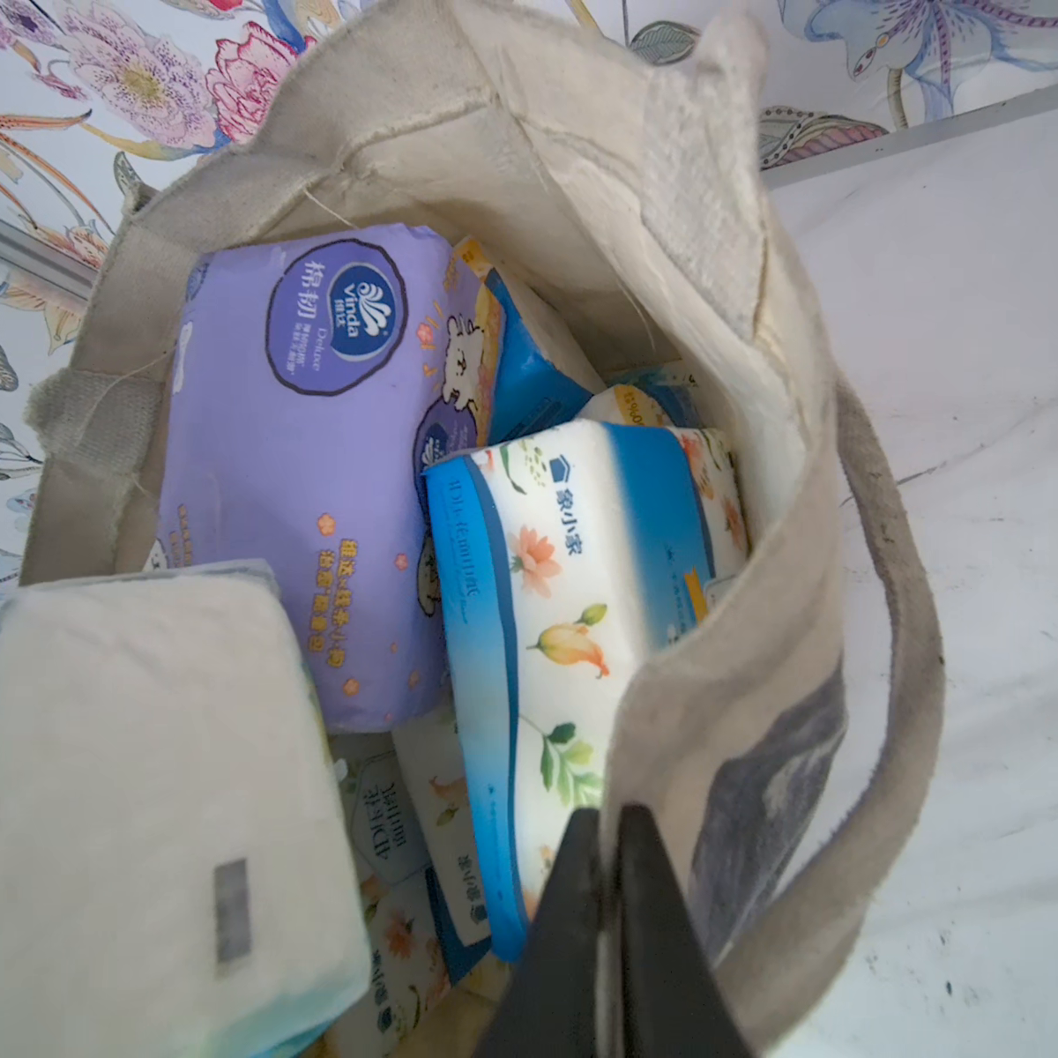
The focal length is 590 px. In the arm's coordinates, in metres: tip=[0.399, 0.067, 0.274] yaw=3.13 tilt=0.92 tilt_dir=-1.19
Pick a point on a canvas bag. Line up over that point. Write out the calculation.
Canvas bag: at (583, 165)
Going straight down, the gripper lands at: (831, 780)
Gap right in the image ≈ -0.006 m
Gap up in the image ≈ 0.135 m
Image right, in the arm's axes = (cos(yaw), sin(yaw)) = (cos(3.13), sin(3.13)) = (-1.000, 0.012)
Image up, in the arm's axes = (-sin(yaw), cos(yaw)) = (-0.012, -1.000)
Move = gap right × image right + gap up × image up = -0.006 × (-1.000, 0.012) + 0.135 × (-0.012, -1.000) = (0.004, -0.135) m
Goal = tip + move = (0.399, 0.067) + (0.004, -0.135) = (0.403, -0.068) m
Length of the move = √(0.004² + (-0.135)²) = 0.135 m
Lined up to begin with (within 0.02 m)? 0.135 ≥ 0.02, so no
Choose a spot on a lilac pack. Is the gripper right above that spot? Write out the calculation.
Lilac pack: at (309, 478)
Going straight down, the gripper lands at: (831, 780)
Gap right in the image ≈ -0.089 m
Gap up in the image ≈ 0.076 m
Image right, in the arm's axes = (cos(yaw), sin(yaw)) = (cos(3.13), sin(3.13)) = (-1.000, 0.012)
Image up, in the arm's axes = (-sin(yaw), cos(yaw)) = (-0.012, -1.000)
Move = gap right × image right + gap up × image up = -0.089 × (-1.000, 0.012) + 0.076 × (-0.012, -1.000) = (0.088, -0.077) m
Goal = tip + move = (0.399, 0.067) + (0.088, -0.077) = (0.487, -0.010) m
Length of the move = √(0.088² + (-0.077)²) = 0.117 m
Lined up (within 0.02 m)? 0.117 ≥ 0.02, so no
